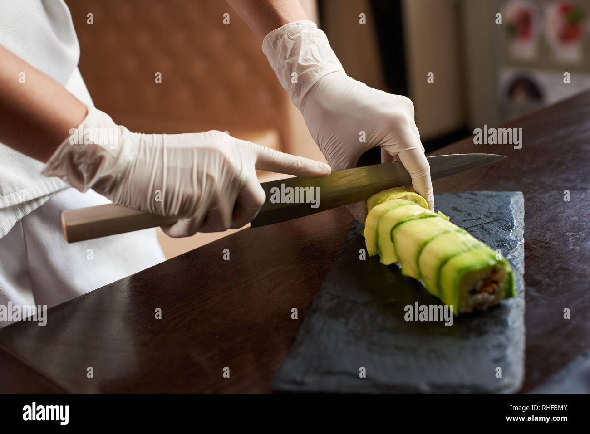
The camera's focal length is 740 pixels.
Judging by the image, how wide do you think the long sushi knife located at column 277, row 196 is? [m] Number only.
0.033
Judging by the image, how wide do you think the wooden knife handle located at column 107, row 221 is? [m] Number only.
0.023
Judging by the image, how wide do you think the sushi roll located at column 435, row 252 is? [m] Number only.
0.047
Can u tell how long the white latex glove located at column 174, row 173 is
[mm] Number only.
214
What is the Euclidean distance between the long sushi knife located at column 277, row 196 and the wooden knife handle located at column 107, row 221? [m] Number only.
0.141
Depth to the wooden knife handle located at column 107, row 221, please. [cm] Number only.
55.5
